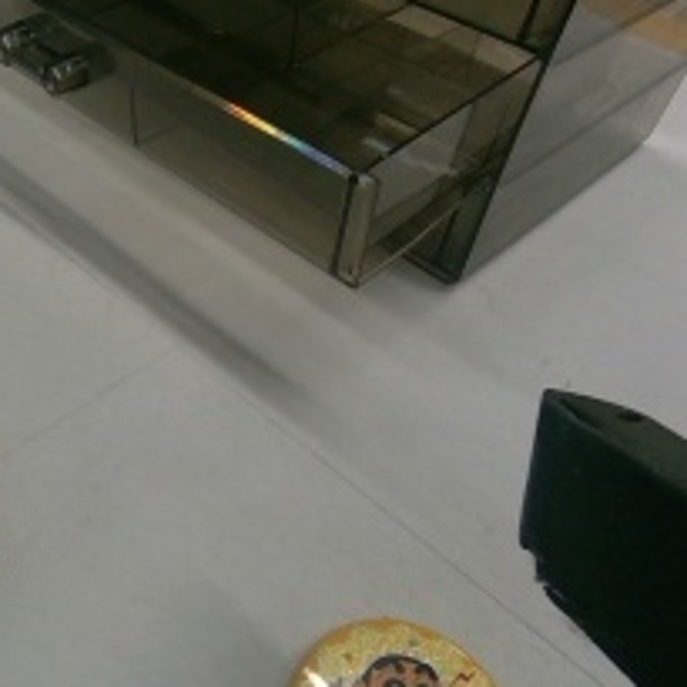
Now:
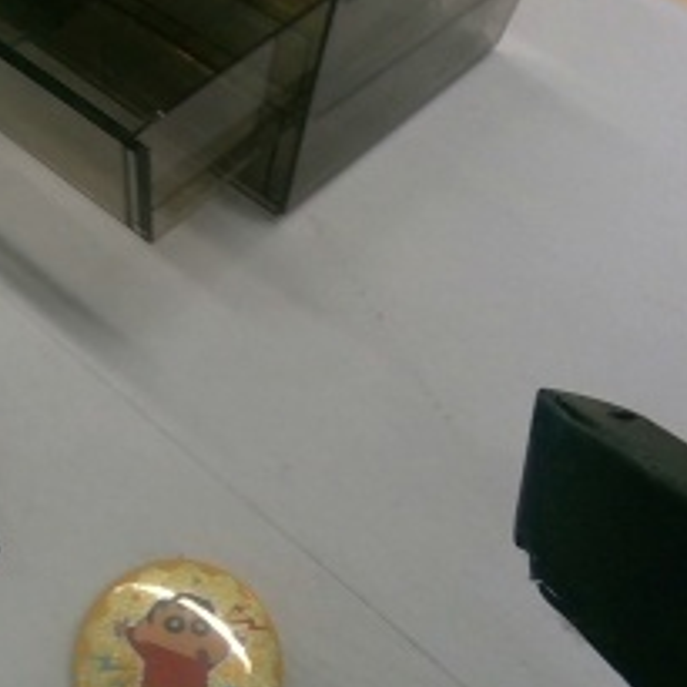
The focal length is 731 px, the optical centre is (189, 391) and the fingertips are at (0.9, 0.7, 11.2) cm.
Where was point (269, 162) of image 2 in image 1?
[446, 231]
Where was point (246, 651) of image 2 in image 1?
out of view
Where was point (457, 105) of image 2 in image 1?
[612, 193]
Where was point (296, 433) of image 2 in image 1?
[496, 496]
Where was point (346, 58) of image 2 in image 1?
[536, 127]
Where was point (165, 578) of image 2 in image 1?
[379, 638]
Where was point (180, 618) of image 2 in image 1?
[400, 682]
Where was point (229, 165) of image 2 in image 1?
[408, 234]
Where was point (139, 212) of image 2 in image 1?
[357, 251]
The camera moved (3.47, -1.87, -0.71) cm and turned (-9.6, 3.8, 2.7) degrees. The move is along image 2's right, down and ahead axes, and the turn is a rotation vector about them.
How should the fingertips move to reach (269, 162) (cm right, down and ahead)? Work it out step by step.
In image 1: (446, 231)
Lens distortion: small
With the camera's turn undone = (446, 231) rotated by (9.6, -3.8, -2.7) degrees = (394, 90)
Parallax in x = 394 - 269 = 125 px
Pixels from centre = 394 - 189 = 205 px
Depth = (focal length * move right - pixels from centre * move ahead) / parallax = (731 * 3.47 - 205 * (-0.71)) / 125 = (2536.57 - (-145.55)) / 125 = 2682.12 / 125 = 21.5 cm
Right of the camera = (x - centre x) * depth / focal length = (269 - 189) * 21.5 / 731 = 2.4 cm
Down from the camera = (y - centre y) * depth / focal length = (162 - 391) * 21.5 / 731 = -6.7 cm
Offset = (right, down, depth) - fingertips = (2.4, -6.7, 21.5) - (0.9, 0.7, 11.2) = (1.5, -7.4, 10.3) cm
Would closing now pinch that exact spot? no
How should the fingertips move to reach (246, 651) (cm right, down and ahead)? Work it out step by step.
In image 1: out of view, so can't triangulate
Depth: about 15.3 cm
Right of the camera = (x - centre x) * depth / focal length = (246 - 189) * 15.3 / 731 = 1.2 cm
Down from the camera = (y - centre y) * depth / focal length = (651 - 391) * 15.3 / 731 = 5.4 cm
Offset = (right, down, depth) - fingertips = (1.2, 5.4, 15.3) - (0.9, 0.7, 11.2) = (0.3, 4.7, 4.1) cm
Would closing now pinch that exact spot? no
